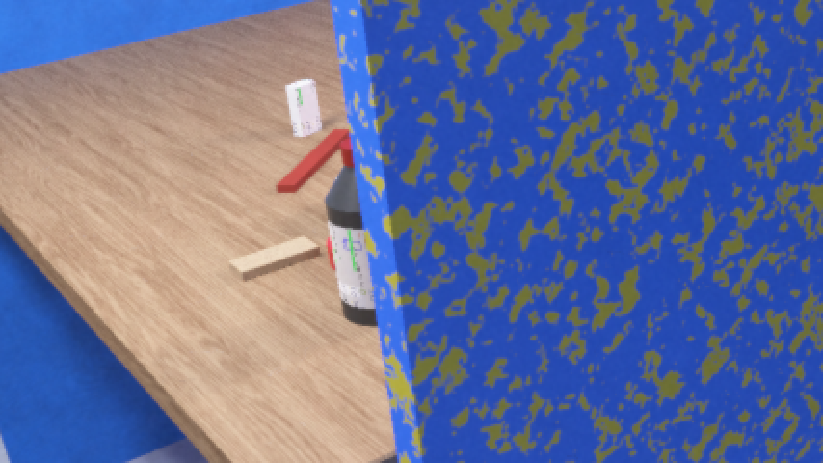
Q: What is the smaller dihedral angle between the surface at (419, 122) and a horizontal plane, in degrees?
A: 90
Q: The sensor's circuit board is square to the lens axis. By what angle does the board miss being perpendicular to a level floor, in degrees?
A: 23
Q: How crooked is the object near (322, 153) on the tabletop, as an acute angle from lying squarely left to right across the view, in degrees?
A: 73
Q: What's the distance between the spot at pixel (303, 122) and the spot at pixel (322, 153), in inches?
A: 3
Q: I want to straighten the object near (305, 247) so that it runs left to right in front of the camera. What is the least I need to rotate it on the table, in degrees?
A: 31
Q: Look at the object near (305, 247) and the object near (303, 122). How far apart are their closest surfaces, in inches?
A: 11
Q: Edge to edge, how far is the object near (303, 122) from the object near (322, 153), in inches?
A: 1
